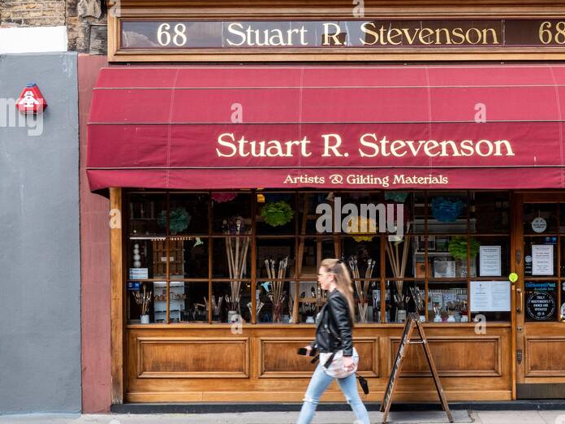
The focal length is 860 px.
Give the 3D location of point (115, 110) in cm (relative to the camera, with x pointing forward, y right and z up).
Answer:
(1028, -193, 118)

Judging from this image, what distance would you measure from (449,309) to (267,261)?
238 cm

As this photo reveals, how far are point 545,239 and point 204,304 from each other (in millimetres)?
4378

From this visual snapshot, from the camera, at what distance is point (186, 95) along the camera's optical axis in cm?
1034

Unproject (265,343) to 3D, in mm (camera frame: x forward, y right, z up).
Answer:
(10717, -217, -1653)

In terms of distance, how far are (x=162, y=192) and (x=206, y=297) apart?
4.69 ft

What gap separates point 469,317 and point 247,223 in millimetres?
3032

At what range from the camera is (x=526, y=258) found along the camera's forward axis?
1051 cm

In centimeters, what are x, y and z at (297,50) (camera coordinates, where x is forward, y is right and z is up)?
(1070, 19, 198)

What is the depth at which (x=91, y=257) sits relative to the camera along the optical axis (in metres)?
10.8

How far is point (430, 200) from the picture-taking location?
1073cm

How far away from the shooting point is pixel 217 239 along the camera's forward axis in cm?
1092

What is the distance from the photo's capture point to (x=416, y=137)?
386 inches

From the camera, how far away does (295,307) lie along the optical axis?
1080 cm

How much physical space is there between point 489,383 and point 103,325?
484 centimetres

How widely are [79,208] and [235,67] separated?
260 cm

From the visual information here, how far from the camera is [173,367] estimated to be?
1084 centimetres

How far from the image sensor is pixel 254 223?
1088cm
